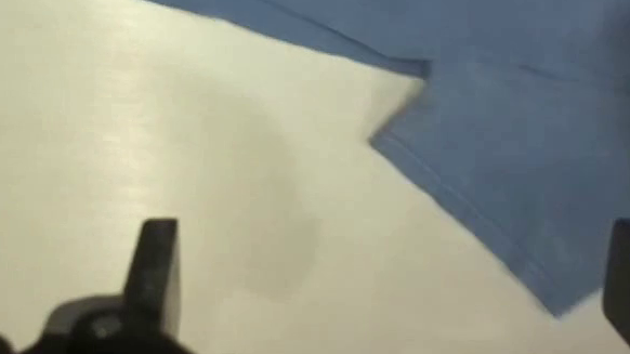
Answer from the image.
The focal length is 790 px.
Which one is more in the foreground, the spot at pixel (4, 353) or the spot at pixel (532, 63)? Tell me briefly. The spot at pixel (4, 353), by the look of it.
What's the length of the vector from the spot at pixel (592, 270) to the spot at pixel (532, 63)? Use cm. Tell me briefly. roughly 14.5 centimeters
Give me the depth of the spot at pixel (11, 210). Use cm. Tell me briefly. 54.5 centimeters, roughly.
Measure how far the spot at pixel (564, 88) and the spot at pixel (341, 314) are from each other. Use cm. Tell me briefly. About 21.3 centimeters apart.
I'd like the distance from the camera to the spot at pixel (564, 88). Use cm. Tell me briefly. Roughly 46.3 centimeters.
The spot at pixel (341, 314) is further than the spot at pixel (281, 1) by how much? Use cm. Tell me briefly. by 11.8 centimeters
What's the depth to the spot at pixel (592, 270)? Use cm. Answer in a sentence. Its depth is about 51.9 centimeters.
